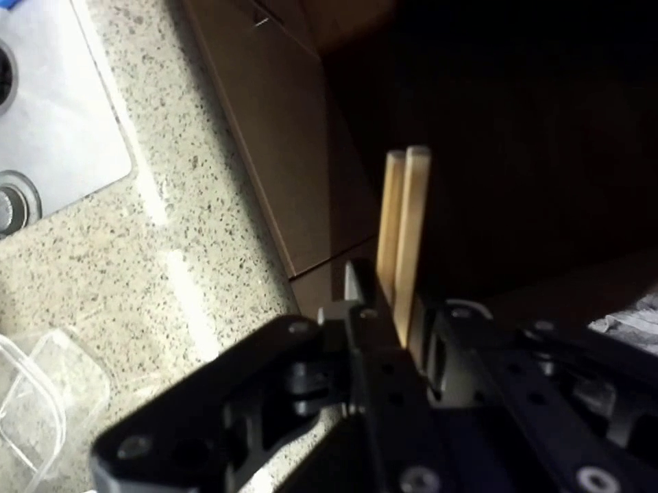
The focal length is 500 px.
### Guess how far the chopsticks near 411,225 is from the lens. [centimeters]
Approximately 15.1 centimeters.

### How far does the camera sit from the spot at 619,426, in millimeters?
110 millimeters, roughly.

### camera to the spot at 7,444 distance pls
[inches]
The spot at 7,444 sits about 20.3 inches away.

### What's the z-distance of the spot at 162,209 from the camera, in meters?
Maybe 0.437 meters.

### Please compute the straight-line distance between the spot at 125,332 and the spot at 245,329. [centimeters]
Looks like 12.4 centimeters.

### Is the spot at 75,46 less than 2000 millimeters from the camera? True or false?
True.

